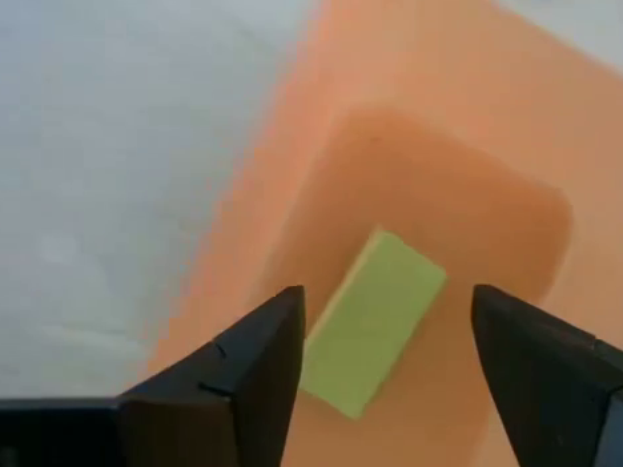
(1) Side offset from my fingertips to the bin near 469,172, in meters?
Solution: right: 0.035 meters
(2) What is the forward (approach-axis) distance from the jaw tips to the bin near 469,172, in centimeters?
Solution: approximately 8.1 centimeters
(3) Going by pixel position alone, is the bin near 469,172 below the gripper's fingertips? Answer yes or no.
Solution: no
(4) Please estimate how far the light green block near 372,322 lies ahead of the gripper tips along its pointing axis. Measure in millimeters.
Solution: approximately 32 millimeters
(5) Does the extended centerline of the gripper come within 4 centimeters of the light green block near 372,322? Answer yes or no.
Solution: yes
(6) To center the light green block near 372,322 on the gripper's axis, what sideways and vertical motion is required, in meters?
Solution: left: 0.006 meters and down: 0.024 meters
